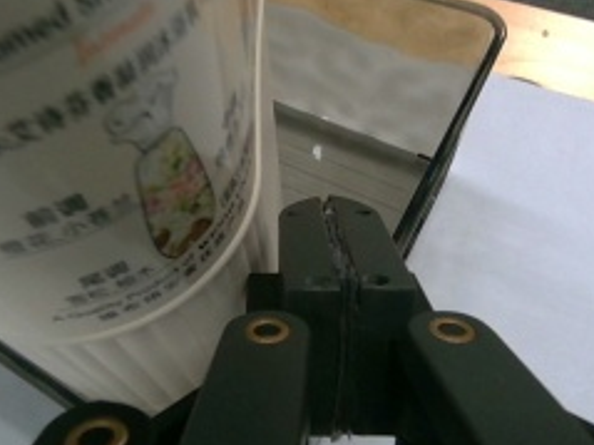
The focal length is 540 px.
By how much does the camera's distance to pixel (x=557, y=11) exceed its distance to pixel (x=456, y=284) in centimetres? about 101.7 cm
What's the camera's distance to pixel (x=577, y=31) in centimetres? about 29.3 cm
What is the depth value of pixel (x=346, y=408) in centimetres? about 8.2 cm
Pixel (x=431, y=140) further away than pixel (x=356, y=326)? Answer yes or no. yes
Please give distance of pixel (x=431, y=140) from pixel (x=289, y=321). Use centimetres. about 16.2 cm
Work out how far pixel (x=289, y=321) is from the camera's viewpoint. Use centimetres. about 7.3 cm
